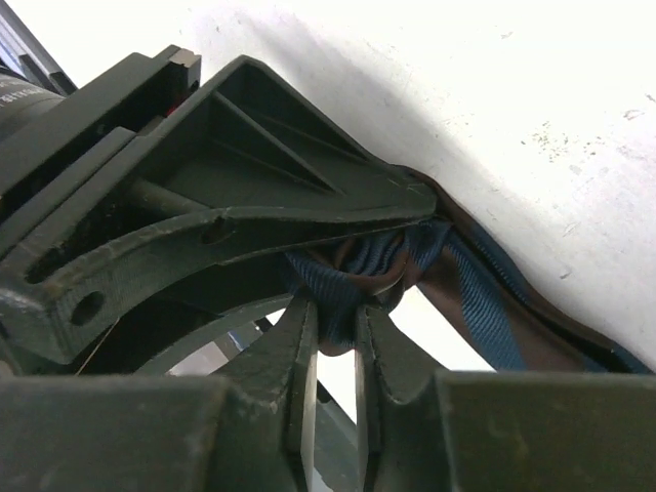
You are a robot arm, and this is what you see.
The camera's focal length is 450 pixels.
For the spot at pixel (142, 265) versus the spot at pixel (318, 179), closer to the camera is the spot at pixel (142, 265).
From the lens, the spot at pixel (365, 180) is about 14.3 centimeters away.
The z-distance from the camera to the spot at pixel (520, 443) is 3.0 centimeters.
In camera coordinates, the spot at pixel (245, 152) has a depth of 13.4 centimeters.
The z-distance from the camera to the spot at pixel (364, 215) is 13.1 centimeters.
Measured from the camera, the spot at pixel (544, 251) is 13.5 centimeters away.
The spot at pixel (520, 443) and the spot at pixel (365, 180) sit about 11.8 centimeters from each other.
